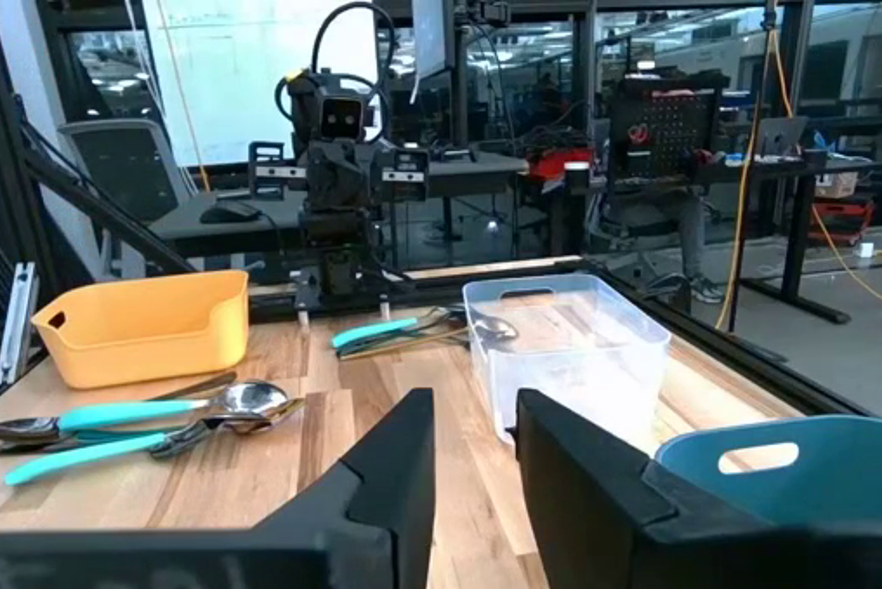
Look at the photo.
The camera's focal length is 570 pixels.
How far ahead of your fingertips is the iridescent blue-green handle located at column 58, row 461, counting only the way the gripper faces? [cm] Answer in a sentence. Along the gripper's pointing direction, the iridescent blue-green handle located at column 58, row 461 lies ahead of the fingertips by 26 centimeters.
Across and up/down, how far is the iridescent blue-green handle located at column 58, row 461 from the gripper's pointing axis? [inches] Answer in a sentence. In gripper coordinates, pointing the fingers straight at the iridescent blue-green handle located at column 58, row 461 calls for a shift of 11 inches left and 8 inches down.
